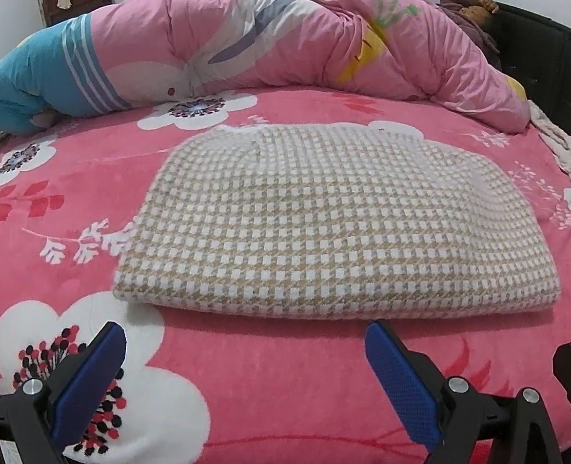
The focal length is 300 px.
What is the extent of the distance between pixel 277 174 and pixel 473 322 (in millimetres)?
239

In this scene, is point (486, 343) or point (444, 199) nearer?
point (486, 343)

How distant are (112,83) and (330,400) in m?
0.688

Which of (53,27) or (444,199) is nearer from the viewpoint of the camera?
(444,199)

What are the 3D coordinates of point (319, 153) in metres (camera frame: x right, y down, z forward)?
(0.038, -0.086, 0.324)

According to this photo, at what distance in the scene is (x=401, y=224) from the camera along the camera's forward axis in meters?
0.243

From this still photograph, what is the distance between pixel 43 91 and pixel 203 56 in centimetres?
40.1

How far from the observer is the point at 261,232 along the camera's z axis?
251 mm

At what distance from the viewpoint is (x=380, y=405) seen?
188 millimetres

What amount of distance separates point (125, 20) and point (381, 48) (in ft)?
1.809

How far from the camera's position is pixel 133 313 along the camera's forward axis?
0.756ft

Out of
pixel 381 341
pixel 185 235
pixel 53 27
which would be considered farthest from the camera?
pixel 53 27

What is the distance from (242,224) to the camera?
0.257 m

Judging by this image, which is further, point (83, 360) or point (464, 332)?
point (464, 332)

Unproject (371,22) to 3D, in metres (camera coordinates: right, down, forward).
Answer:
(0.209, -0.468, 0.536)

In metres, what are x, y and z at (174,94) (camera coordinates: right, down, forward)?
(-0.250, -0.326, 0.619)

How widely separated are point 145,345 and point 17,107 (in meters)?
0.754

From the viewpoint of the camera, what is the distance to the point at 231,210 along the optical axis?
269 millimetres

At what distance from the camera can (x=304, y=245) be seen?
9.47 inches

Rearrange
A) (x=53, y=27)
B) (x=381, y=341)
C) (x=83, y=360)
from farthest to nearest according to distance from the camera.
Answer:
(x=53, y=27) > (x=381, y=341) > (x=83, y=360)

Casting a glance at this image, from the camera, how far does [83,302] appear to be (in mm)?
232

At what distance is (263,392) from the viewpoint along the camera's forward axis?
0.194m

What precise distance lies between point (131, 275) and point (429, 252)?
24.4cm
